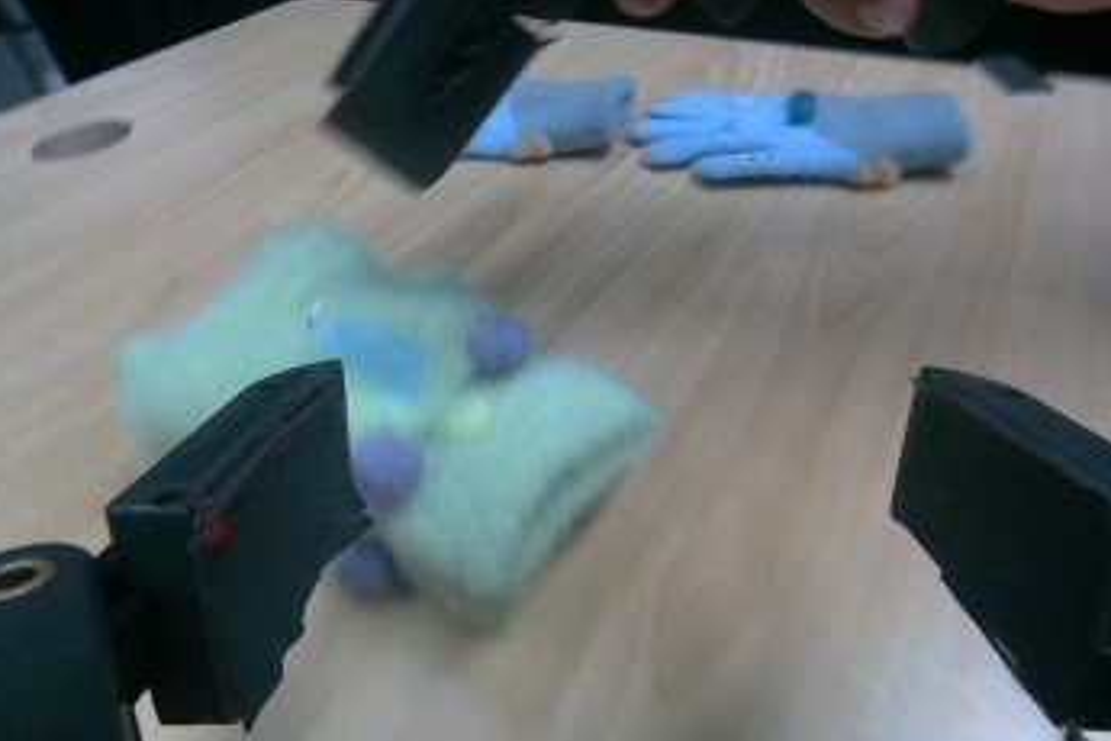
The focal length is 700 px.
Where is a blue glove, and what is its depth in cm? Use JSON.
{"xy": [803, 133], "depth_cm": 29.6}
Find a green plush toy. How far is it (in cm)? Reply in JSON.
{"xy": [500, 433], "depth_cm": 16.1}
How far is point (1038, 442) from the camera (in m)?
0.077
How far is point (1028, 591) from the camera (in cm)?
7.6
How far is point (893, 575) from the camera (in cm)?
15.7
